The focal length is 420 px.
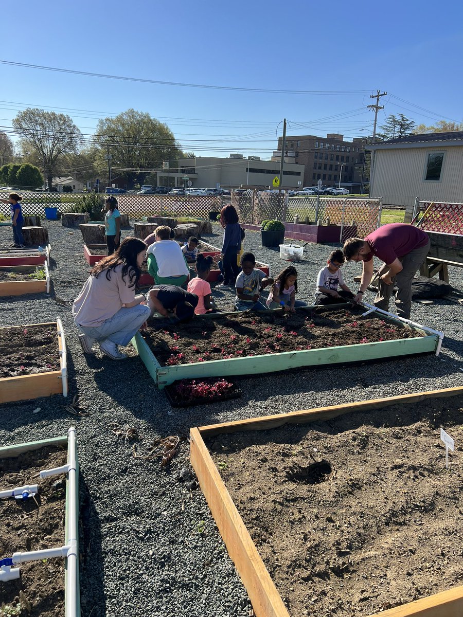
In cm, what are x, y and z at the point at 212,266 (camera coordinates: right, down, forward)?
(-43, -93, 917)

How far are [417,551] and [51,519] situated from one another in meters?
2.01

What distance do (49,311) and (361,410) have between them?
5.04m

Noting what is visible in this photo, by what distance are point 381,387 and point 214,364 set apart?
1.75m

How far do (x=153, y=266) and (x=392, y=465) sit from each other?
4.49 meters

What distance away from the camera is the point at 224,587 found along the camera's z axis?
83.0 inches

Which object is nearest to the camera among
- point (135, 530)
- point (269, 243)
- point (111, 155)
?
point (135, 530)

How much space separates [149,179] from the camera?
247ft

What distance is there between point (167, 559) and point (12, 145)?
307ft

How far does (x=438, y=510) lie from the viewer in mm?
2453

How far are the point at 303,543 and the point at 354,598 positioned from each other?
13.7 inches

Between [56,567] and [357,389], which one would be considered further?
[357,389]

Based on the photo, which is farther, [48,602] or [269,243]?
[269,243]

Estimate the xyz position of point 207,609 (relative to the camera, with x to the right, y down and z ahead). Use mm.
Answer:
(-118, 1452, 2006)

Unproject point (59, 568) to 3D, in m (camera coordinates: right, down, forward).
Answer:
(-0.85, 1.30, 2.07)

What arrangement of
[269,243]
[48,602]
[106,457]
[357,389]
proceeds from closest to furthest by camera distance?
[48,602]
[106,457]
[357,389]
[269,243]

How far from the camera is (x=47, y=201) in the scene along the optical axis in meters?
24.4

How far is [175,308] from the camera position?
5395 millimetres

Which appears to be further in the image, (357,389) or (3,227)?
(3,227)

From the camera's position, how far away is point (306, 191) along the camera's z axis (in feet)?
196

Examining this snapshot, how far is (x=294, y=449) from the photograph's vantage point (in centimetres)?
297

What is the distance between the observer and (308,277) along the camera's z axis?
9508 millimetres

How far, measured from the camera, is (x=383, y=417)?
134 inches
